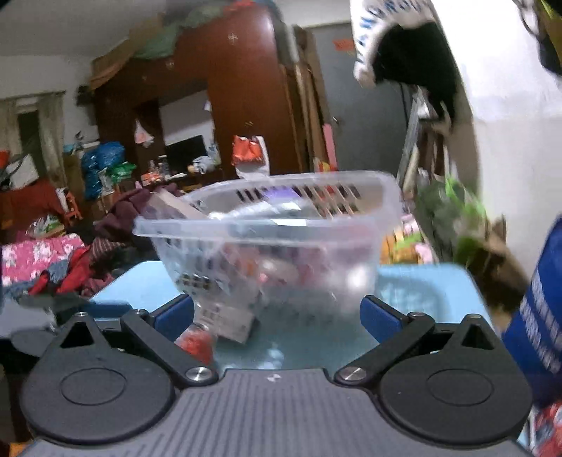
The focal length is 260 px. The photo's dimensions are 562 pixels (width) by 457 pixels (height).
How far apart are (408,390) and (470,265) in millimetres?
756

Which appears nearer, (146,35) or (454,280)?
(454,280)

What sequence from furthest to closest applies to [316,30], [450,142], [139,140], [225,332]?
[139,140], [316,30], [450,142], [225,332]

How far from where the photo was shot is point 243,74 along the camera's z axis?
6.976 ft

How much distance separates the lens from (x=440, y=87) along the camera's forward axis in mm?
836

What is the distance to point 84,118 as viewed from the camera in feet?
9.237

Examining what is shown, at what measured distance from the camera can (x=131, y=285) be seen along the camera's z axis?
1.308ft

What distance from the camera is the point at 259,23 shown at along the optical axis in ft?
6.143

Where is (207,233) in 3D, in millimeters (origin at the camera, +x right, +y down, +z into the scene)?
(-58, 0, 211)

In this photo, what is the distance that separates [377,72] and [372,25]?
0.217 m

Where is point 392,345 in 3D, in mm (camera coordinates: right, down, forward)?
(34, 33, 67)

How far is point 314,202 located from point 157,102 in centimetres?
325.1

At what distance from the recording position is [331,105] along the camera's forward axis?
2327mm

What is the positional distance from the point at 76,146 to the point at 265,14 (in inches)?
114.37

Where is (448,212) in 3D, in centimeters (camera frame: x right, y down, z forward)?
(59.6, -7.7, 77.7)

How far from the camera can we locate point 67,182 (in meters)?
2.734

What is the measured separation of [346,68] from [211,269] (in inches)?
102.74

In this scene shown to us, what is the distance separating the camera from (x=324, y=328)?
0.243m

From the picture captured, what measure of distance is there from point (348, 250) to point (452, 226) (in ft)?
2.725

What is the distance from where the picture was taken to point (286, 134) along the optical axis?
7.412ft

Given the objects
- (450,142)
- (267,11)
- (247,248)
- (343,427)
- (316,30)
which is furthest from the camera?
(316,30)

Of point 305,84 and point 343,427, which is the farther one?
point 305,84
